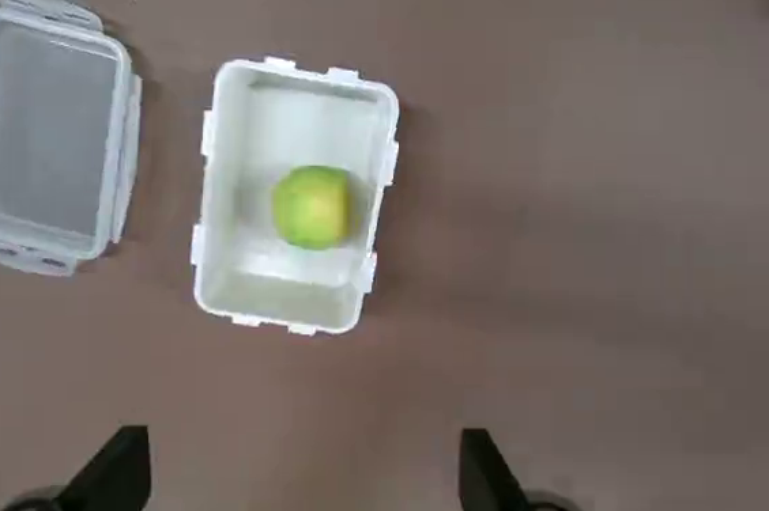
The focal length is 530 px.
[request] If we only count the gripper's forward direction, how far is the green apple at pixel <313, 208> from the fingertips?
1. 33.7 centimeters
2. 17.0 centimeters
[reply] 1
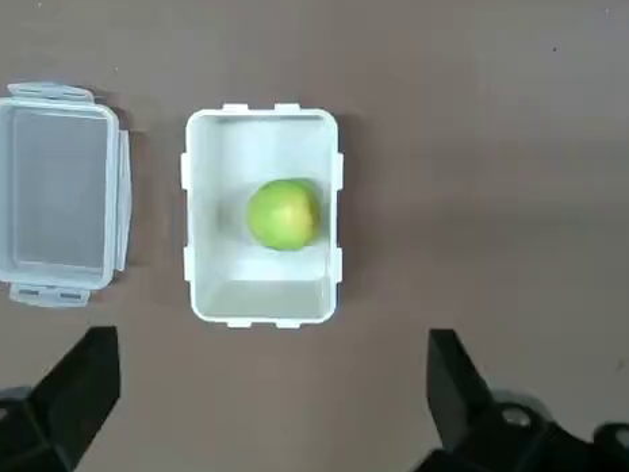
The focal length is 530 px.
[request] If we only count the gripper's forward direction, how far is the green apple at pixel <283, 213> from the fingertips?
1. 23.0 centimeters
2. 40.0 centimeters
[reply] 2
